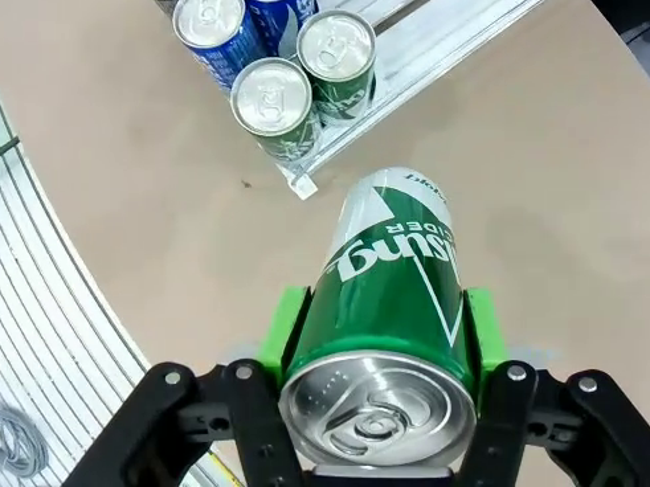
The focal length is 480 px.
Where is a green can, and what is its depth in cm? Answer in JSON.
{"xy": [338, 43], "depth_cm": 30.1}
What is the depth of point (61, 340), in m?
0.52
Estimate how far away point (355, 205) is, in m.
0.18
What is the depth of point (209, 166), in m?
0.43
